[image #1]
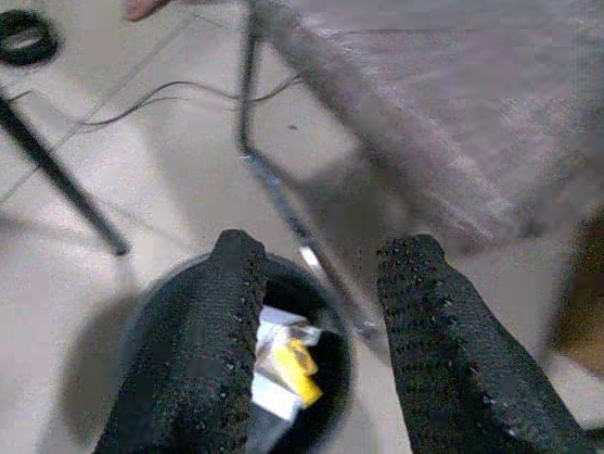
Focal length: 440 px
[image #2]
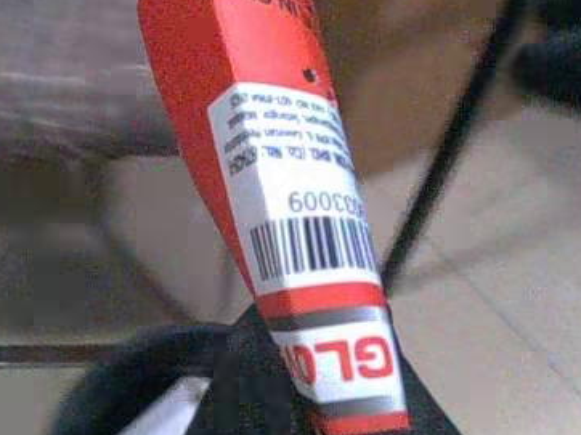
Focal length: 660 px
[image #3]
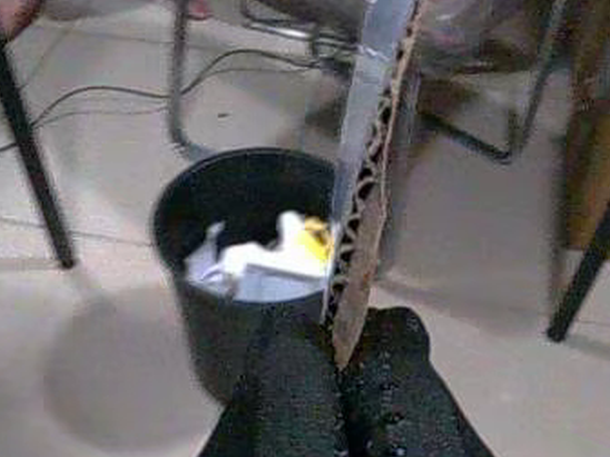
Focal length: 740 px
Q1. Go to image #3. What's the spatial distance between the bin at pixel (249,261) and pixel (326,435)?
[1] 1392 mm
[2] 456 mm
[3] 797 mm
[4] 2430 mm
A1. 3

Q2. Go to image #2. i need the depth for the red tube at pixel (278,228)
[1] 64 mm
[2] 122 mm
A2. 1

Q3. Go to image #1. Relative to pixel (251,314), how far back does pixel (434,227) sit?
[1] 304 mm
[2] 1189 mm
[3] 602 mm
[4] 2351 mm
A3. 1

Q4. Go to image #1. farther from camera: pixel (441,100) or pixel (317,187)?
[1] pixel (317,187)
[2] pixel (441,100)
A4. 1

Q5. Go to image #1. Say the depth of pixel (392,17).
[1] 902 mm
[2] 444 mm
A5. 2

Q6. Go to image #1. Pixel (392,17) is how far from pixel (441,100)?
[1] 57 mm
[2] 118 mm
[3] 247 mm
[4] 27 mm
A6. 2

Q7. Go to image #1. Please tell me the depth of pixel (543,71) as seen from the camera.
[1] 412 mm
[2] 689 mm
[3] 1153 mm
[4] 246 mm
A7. 1

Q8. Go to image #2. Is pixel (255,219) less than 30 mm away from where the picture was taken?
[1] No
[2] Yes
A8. 1

